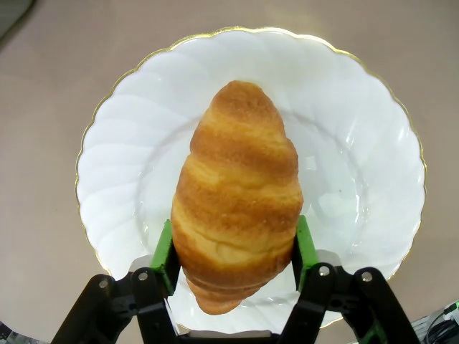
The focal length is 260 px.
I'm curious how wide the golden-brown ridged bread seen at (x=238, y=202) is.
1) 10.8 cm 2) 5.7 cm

2)

